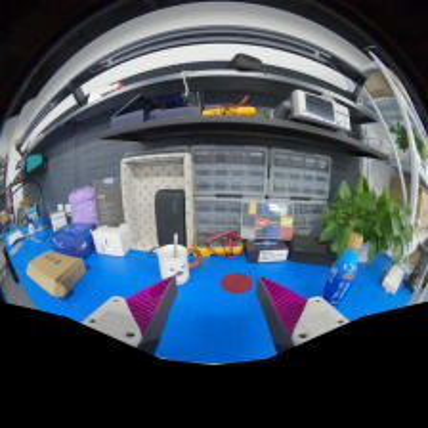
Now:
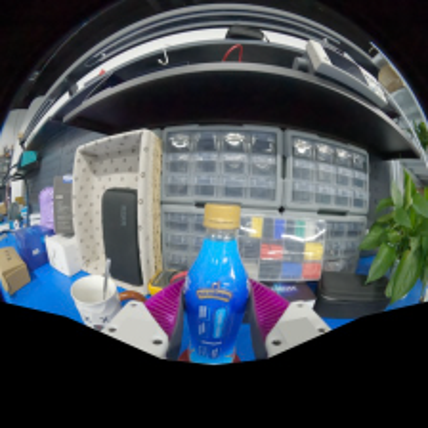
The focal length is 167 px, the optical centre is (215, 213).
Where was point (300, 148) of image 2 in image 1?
[280, 159]
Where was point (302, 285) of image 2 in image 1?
[281, 241]
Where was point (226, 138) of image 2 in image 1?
[233, 155]
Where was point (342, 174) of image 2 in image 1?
[308, 174]
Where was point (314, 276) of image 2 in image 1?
[287, 236]
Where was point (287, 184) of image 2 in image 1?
[270, 182]
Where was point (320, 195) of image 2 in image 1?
[291, 188]
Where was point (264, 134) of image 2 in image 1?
[257, 152]
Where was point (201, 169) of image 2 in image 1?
[218, 174]
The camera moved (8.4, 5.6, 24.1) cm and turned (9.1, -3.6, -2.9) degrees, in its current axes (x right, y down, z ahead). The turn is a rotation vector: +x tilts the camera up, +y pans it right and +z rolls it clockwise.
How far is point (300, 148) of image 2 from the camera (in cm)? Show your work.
In image 1: (280, 159)
Lens distortion: too large to triangulate
Depth ≈ 32.1 cm
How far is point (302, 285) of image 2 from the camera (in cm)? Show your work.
In image 1: (281, 241)
Lens distortion: too large to triangulate
Depth ≈ 28.6 cm
